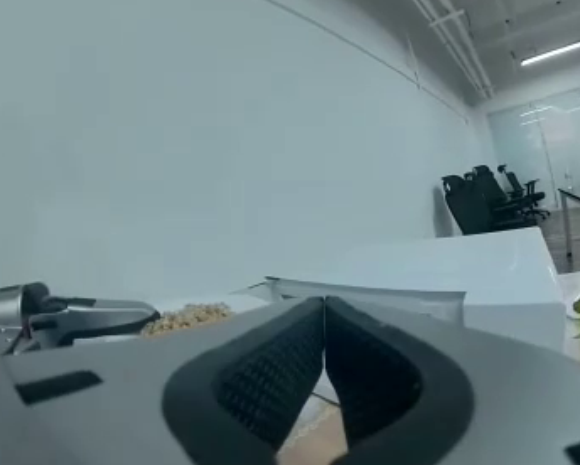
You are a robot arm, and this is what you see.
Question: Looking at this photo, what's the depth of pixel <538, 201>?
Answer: ~11.1 ft

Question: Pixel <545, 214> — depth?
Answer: ~10.5 ft

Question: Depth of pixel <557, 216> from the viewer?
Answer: ~9.8 ft

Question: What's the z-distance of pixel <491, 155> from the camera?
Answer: ~13.0 ft

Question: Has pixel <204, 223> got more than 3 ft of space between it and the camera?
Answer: no

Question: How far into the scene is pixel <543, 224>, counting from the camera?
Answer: ~9.6 ft

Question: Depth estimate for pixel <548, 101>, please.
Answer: ~9.3 ft

